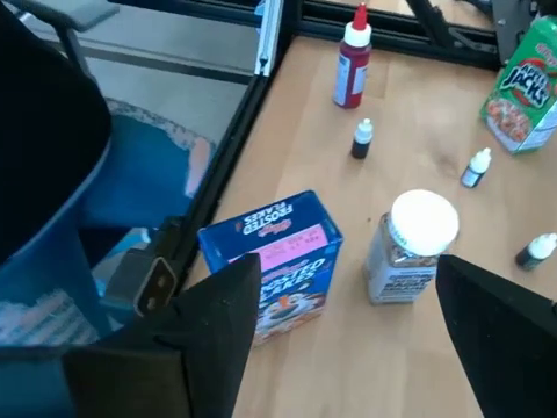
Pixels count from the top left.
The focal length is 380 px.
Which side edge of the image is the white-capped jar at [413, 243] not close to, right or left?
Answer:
Left.
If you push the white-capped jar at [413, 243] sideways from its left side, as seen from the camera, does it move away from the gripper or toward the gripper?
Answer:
Away from the gripper.
